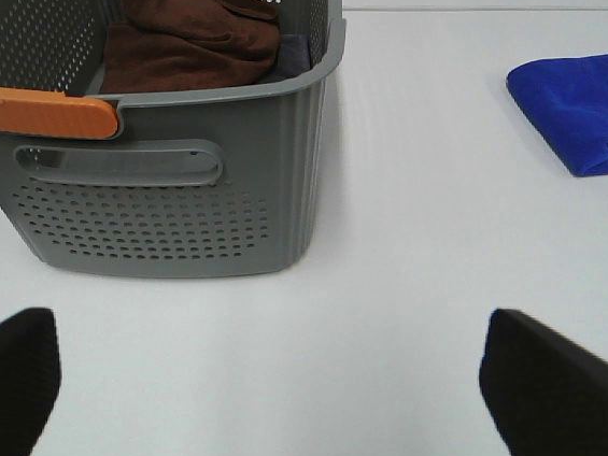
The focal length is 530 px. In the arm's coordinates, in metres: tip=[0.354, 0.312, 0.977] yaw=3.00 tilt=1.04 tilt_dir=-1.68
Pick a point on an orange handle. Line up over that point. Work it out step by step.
Orange handle: pixel (17, 109)
Where the gripper would land: below the image
Gap right in the image ≈ -0.149 m
Gap up in the image ≈ 0.185 m
Image right, in the arm's axes = (cos(yaw), sin(yaw)) = (cos(3.00), sin(3.00)) = (-0.990, 0.141)
Image up, in the arm's axes = (-sin(yaw), cos(yaw)) = (-0.141, -0.990)
Move = gap right × image right + gap up × image up = -0.149 × (-0.990, 0.141) + 0.185 × (-0.141, -0.990) = (0.121, -0.204) m
New position = tip + move = (0.354, 0.312) + (0.121, -0.204) = (0.475, 0.108) m
Distance to move = √(0.121² + (-0.204)²) = 0.237 m
Lined up before moving (within 0.02 m)? 0.237 ≥ 0.02, so no
